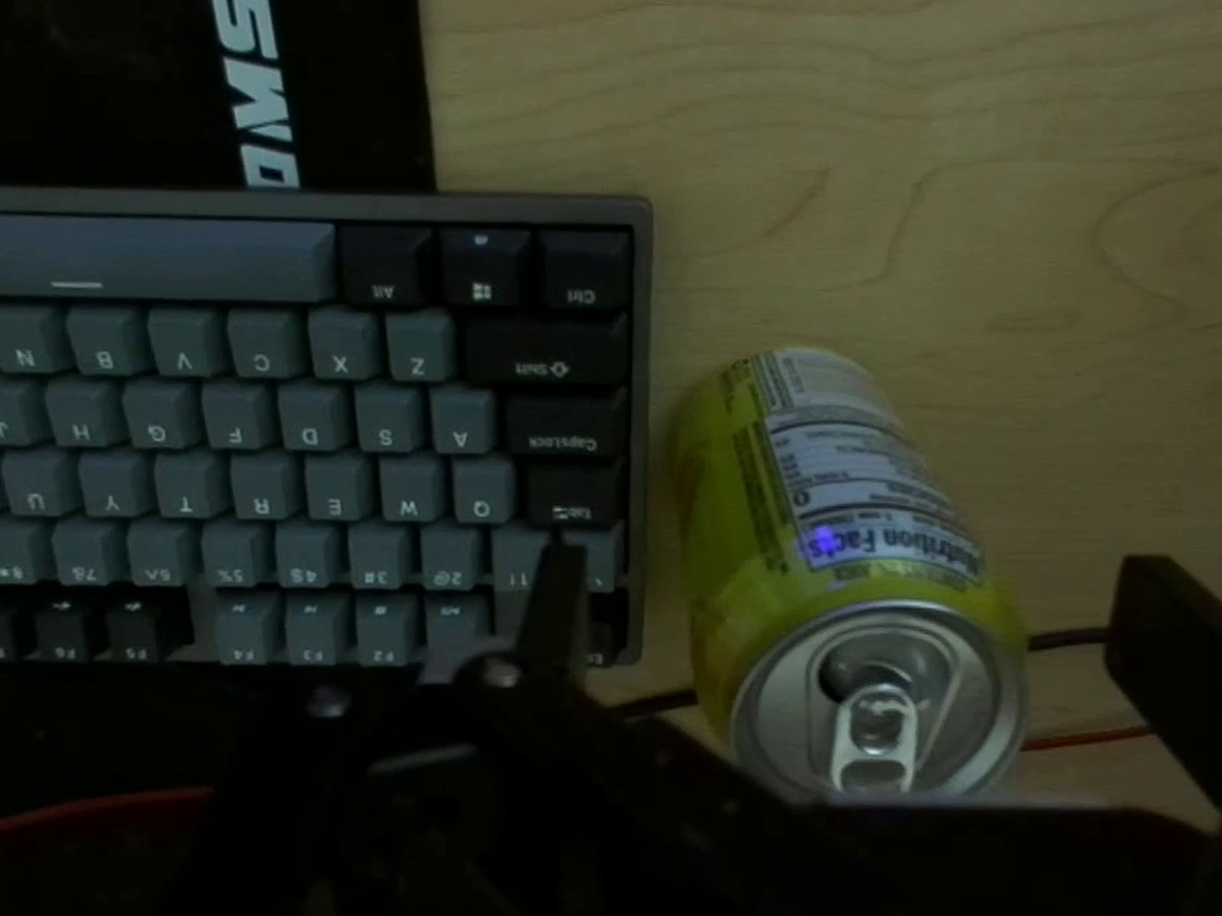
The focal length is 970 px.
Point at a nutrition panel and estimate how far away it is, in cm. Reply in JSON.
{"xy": [855, 482], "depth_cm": 20.2}
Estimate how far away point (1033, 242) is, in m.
0.267
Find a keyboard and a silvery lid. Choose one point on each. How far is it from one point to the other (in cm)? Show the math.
Keyboard: pixel (162, 428), depth ≈ 25.3 cm
Silvery lid: pixel (970, 713), depth ≈ 18.5 cm
Difference in the image plane ≈ 19.9 cm
Depth difference = 25.3 - 18.5 = 6.8 cm
Straight-line distance = √(difference in the image plane² + depth difference²) = √(19.9² + 6.8²) = 21.0 cm
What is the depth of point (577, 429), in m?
0.257
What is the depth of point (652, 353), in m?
0.280
